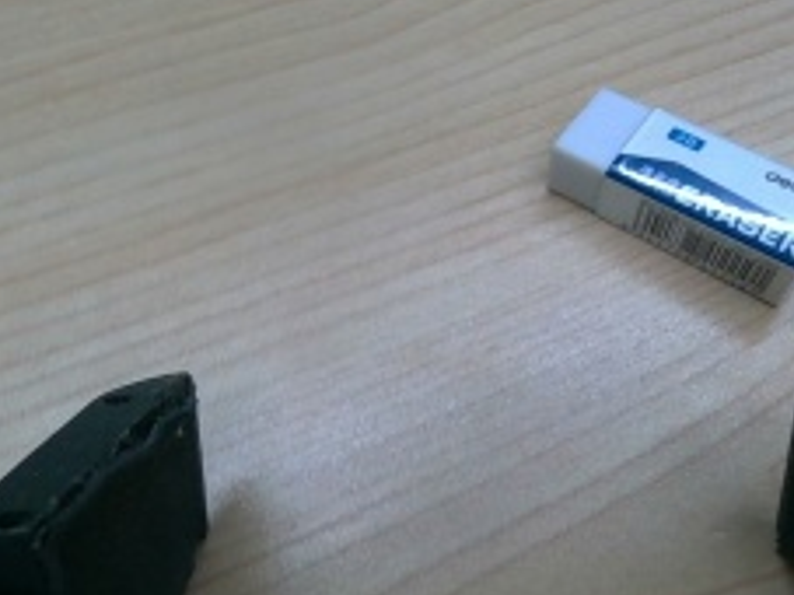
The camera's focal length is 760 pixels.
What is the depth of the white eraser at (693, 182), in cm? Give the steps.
True size ≈ 1.9 cm
Edge pixels: (662, 246), (717, 136)
Apparent size = √((717 − 662)² + (246 − 136)²) = 123 px
Distance from the camera = focal length × true size ÷ apparent size = 760 × 1.9 ÷ 123 = 11.7 cm
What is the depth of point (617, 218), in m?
0.126
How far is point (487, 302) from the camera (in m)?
0.121
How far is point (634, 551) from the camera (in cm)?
10.2
